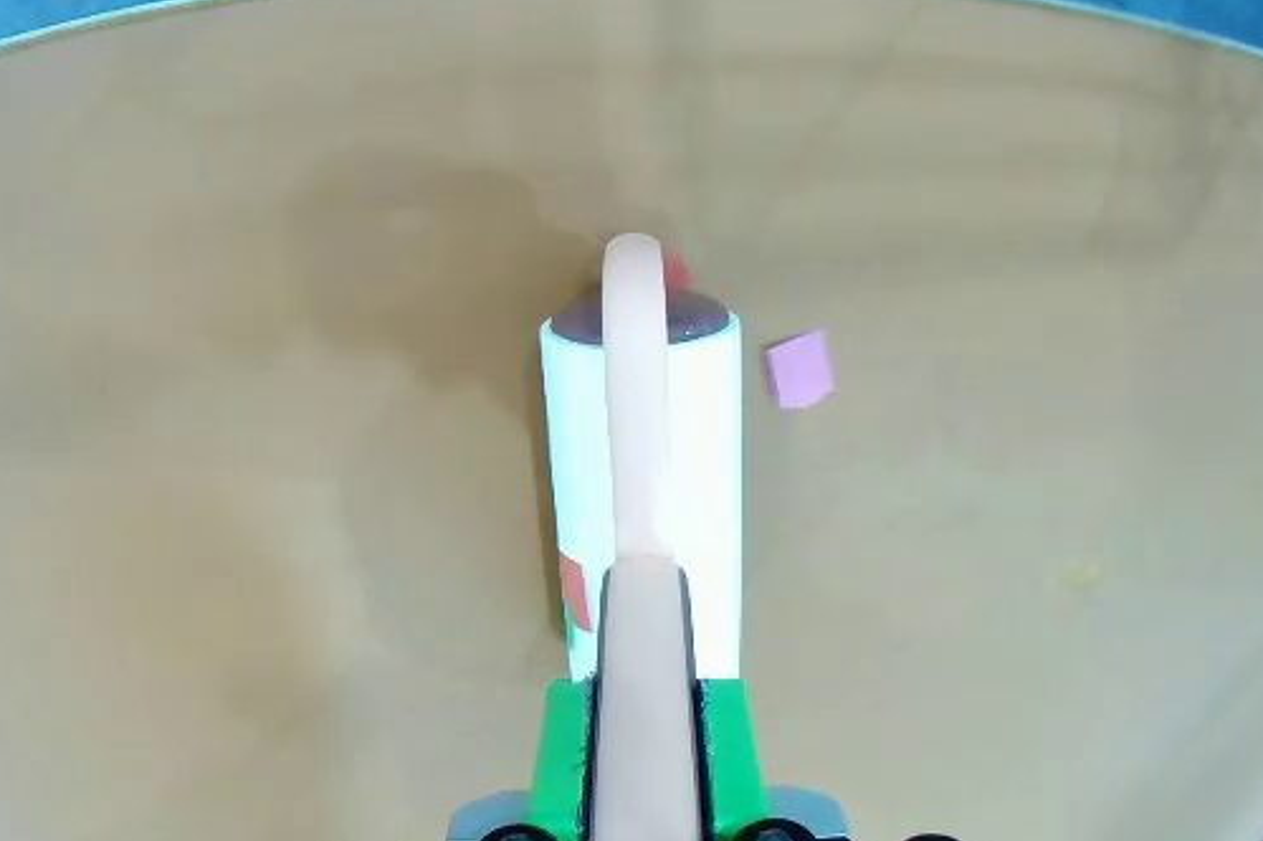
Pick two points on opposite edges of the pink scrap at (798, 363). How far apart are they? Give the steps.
True span ≈ 2.0 cm
Edge pixels: (794, 338), (805, 405)
Span in the image = √((805 - 794)² + (405 - 338)²) = 68 px
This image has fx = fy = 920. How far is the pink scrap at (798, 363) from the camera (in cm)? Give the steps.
Distance = focal length · true span / span in the image = 920 · 2.0 / 68 = 27.1 cm
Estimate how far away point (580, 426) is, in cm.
19.3
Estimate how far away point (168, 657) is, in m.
0.21
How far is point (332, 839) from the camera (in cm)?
25.0
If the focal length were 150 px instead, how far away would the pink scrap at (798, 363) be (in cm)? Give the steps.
Distance = focal length · true span / span in the image = 150 · 2.0 / 68 = 4.4 cm
